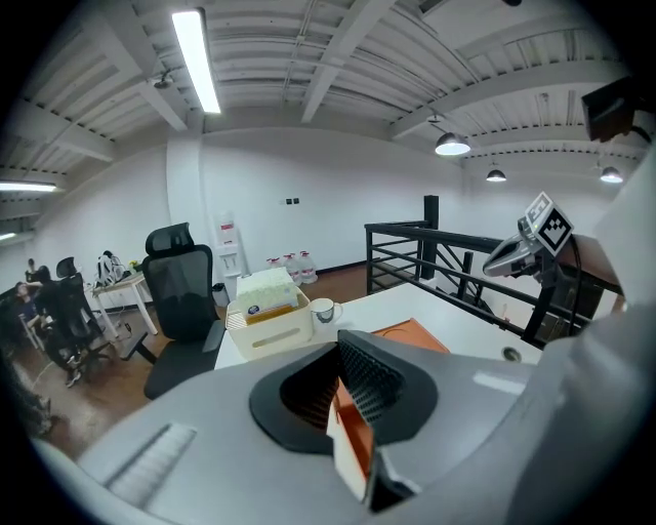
the surface at 261,194 distance from viewpoint: 2.08 metres
the box at 415,337 distance from viewpoint: 0.31 metres
the surface at 343,241 distance from viewpoint: 2.71 metres
the surface at 294,237 distance from viewpoint: 2.41 metres
the surface at 242,217 distance from viewpoint: 2.05 metres
the surface at 350,159 distance from viewpoint: 2.39 metres
